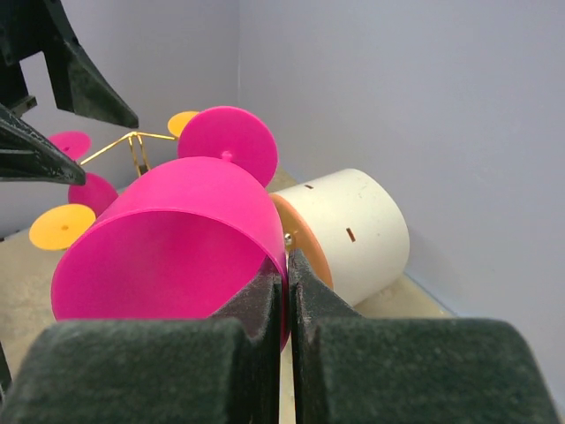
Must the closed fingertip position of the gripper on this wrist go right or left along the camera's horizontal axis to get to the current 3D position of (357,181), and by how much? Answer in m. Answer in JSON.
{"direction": "right", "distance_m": 0.120}

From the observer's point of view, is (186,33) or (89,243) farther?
(186,33)

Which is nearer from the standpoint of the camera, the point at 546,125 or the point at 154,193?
the point at 154,193

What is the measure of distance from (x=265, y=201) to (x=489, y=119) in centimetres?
50.1

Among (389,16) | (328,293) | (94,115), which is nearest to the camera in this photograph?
(328,293)

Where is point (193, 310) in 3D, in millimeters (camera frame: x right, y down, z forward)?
(-45, 45, 166)

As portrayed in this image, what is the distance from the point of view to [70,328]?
3.4 centimetres

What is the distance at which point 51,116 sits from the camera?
0.70m

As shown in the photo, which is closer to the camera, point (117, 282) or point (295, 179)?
point (117, 282)

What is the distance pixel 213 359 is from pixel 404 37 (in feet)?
2.10

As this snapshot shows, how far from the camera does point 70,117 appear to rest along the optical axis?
28.57 inches

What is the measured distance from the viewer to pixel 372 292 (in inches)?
23.83

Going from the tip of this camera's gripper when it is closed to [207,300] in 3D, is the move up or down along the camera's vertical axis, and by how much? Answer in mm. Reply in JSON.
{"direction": "down", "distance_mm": 26}

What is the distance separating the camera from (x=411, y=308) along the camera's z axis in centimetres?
72.3

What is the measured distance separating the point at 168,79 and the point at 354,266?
632 millimetres

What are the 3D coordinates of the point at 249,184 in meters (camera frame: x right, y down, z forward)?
(-0.017, -0.014, 0.150)

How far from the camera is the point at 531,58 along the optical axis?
446 millimetres

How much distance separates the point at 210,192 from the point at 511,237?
0.60 meters

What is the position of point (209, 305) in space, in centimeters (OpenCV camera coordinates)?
(-3.8, 4.3, 17.0)

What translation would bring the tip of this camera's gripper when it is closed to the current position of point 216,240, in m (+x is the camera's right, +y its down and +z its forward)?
(-0.036, -0.003, 0.031)

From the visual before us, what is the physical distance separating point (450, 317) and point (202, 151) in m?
0.67

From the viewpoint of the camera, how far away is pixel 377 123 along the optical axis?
67.4 centimetres

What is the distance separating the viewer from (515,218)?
549 millimetres

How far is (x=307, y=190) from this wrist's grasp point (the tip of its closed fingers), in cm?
42.8

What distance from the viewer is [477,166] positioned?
56.1 cm

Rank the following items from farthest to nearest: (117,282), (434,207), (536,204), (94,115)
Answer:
(434,207)
(536,204)
(94,115)
(117,282)

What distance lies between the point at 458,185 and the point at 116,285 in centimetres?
59.1
